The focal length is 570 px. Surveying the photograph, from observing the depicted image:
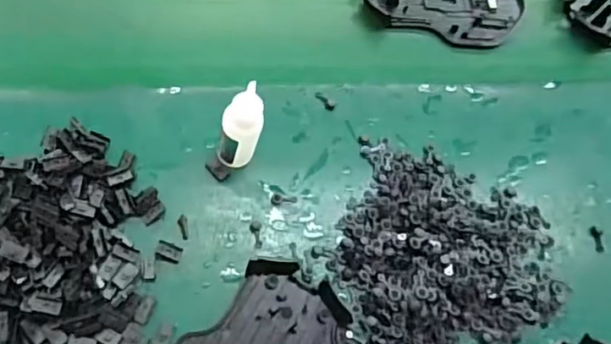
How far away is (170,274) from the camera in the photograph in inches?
12.05

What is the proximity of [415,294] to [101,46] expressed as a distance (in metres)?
0.241

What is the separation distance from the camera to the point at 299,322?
0.308m

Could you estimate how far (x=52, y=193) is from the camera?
0.290m

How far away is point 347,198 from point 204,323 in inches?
4.25

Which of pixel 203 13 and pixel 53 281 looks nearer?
pixel 53 281

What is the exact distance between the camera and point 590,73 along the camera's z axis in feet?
1.405

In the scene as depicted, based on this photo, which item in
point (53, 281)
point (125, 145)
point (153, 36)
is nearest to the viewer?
point (53, 281)

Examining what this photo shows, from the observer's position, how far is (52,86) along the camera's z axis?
1.104ft

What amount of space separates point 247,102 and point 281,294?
0.334 ft

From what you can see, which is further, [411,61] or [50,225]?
[411,61]

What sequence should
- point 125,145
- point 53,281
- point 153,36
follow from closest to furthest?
point 53,281
point 125,145
point 153,36

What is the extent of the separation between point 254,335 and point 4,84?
21.2 cm

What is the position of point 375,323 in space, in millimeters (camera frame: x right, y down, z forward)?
(32, 76, 319)

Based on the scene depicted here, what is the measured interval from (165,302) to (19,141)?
12.5cm

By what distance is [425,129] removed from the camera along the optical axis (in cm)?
37.5

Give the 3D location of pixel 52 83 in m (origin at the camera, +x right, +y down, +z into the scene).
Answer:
(-0.161, -0.056, 0.338)

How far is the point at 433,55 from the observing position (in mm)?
407

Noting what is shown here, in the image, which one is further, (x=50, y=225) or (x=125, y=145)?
(x=125, y=145)

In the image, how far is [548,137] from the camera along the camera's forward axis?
0.392m

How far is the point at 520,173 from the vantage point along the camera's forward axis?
0.378 meters

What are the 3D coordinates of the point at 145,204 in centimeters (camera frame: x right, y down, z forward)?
(-9.0, 1.8, 31.2)

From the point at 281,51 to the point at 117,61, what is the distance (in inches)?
4.40
